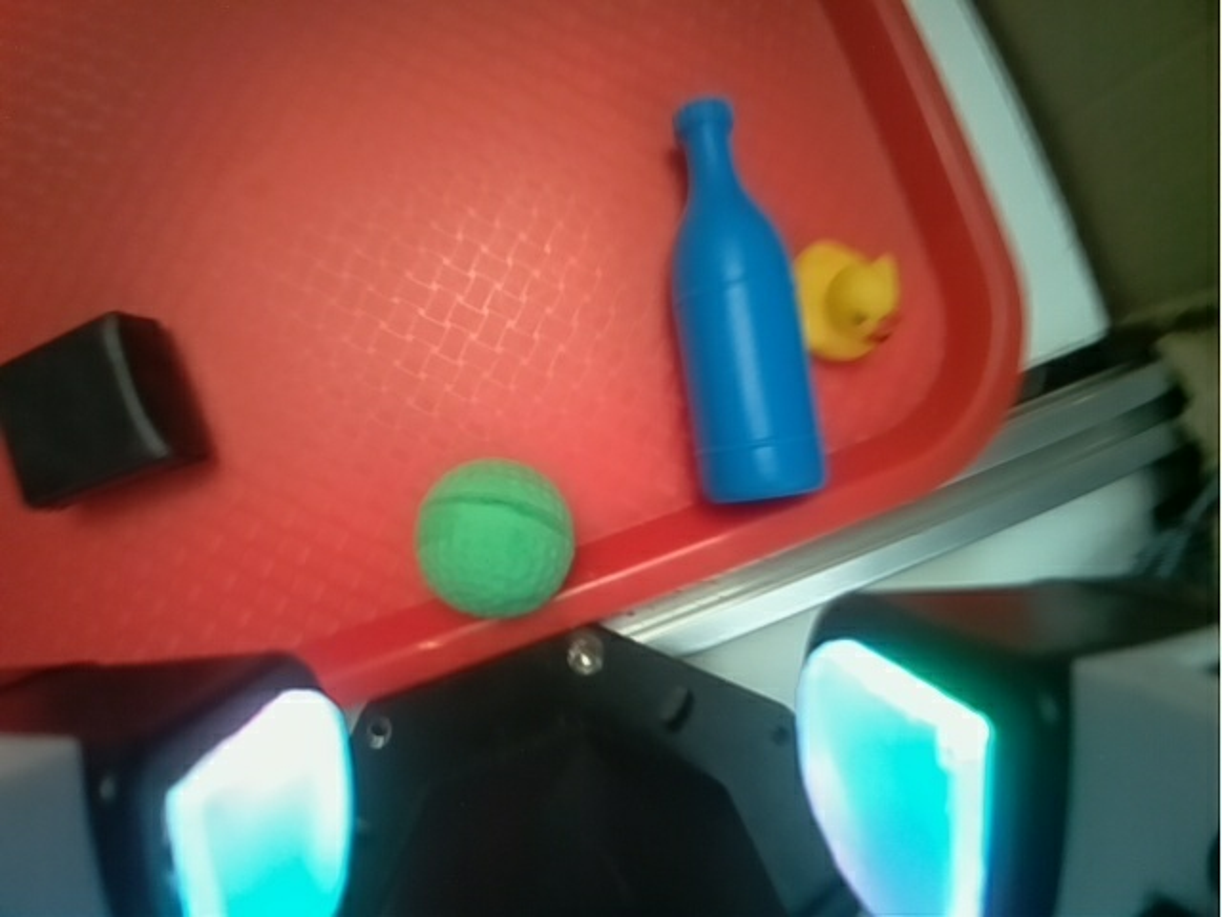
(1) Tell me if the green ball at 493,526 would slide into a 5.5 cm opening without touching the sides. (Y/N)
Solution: Y.
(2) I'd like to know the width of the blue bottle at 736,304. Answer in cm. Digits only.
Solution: 3.2
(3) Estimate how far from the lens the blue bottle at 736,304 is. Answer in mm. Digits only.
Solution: 162
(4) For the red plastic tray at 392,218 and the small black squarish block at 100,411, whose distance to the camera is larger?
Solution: red plastic tray
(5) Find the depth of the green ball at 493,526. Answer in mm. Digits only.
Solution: 150
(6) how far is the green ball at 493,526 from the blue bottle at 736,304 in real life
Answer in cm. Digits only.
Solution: 8.4
